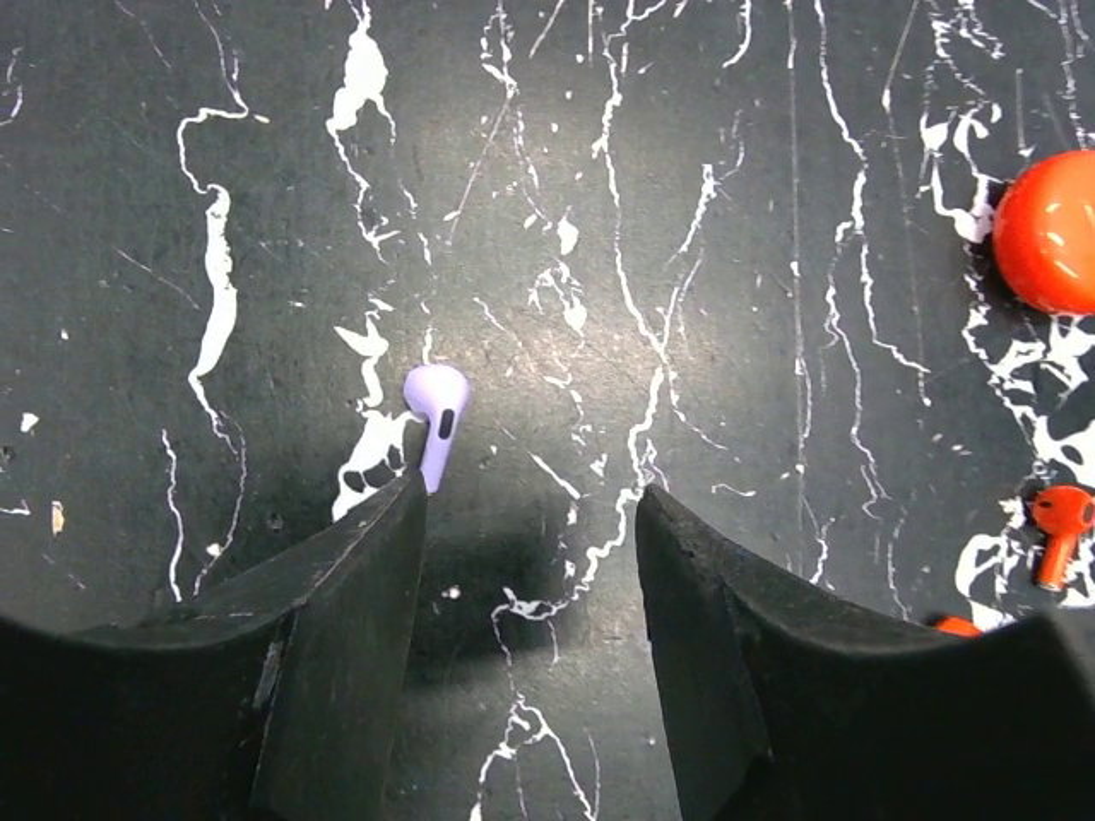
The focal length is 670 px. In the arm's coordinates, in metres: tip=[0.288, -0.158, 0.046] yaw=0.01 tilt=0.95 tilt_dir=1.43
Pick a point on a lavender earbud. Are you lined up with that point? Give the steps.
Lavender earbud: pixel (437, 421)
Where the gripper would land if lowered straight down: (504, 492)
Offset right in the image ≈ -0.019 m
Offset up in the image ≈ 0.018 m
Image right, in the arm's axes = (cos(yaw), sin(yaw)) = (cos(0.01), sin(0.01)) = (1.000, 0.010)
Image up, in the arm's axes = (-sin(yaw), cos(yaw)) = (-0.010, 1.000)
Move = offset right * image right + offset up * image up = -0.019 * (1.000, 0.010) + 0.018 * (-0.010, 1.000) = (-0.019, 0.018) m
New position = tip + move = (0.288, -0.158) + (-0.019, 0.018) = (0.269, -0.140) m
Length of the move = sqrt((-0.019)^2 + 0.018^2) = 0.026 m
Lined up (within 0.02 m)? 0.026 >= 0.02, so no
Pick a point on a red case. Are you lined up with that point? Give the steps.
Red case: pixel (1053, 231)
Where the gripper would land if lowered straight down: (504, 492)
Offset right in the image ≈ 0.156 m
Offset up in the image ≈ 0.074 m
Image right, in the arm's axes = (cos(yaw), sin(yaw)) = (cos(0.01), sin(0.01)) = (1.000, 0.010)
Image up, in the arm's axes = (-sin(yaw), cos(yaw)) = (-0.010, 1.000)
Move = offset right * image right + offset up * image up = 0.156 * (1.000, 0.010) + 0.074 * (-0.010, 1.000) = (0.155, 0.076) m
New position = tip + move = (0.288, -0.158) + (0.155, 0.076) = (0.443, -0.082) m
Length of the move = sqrt(0.155^2 + 0.076^2) = 0.173 m
Lined up (within 0.02 m)? 0.173 >= 0.02, so no
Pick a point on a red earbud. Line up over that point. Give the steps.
Red earbud: pixel (1061, 524)
Where the gripper would land if lowered straight down: (504, 492)
Offset right in the image ≈ 0.169 m
Offset up in the image ≈ -0.011 m
Image right, in the arm's axes = (cos(yaw), sin(yaw)) = (cos(0.01), sin(0.01)) = (1.000, 0.010)
Image up, in the arm's axes = (-sin(yaw), cos(yaw)) = (-0.010, 1.000)
Move = offset right * image right + offset up * image up = 0.169 * (1.000, 0.010) + (-0.011) * (-0.010, 1.000) = (0.169, -0.009) m
New position = tip + move = (0.288, -0.158) + (0.169, -0.009) = (0.457, -0.167) m
Length of the move = sqrt(0.169^2 + (-0.009)^2) = 0.169 m
Lined up already (within 0.02 m)? 0.169 >= 0.02, so no
